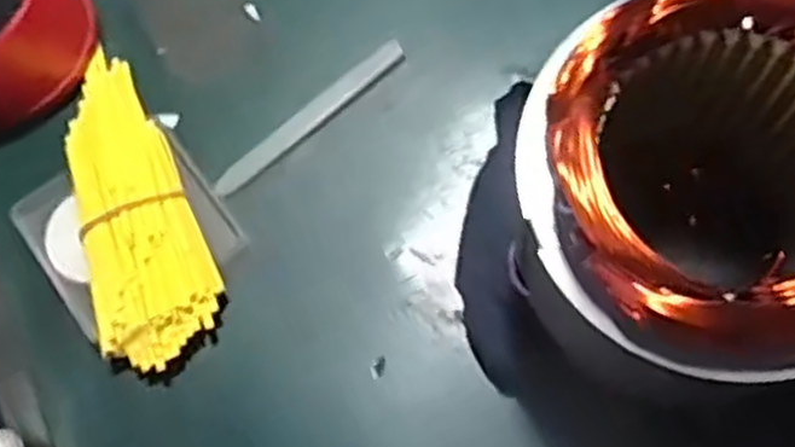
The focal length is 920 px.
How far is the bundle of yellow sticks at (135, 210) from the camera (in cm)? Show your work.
Endpoints: (100, 47), (157, 373)
Real span ≈ 17.7 cm
Apparent span = √((157 - 100)² + (373 - 47)²) = 331 px
Distance from the camera = focal length × real span / apparent span = 920 × 17.7 / 331 = 49.2 cm
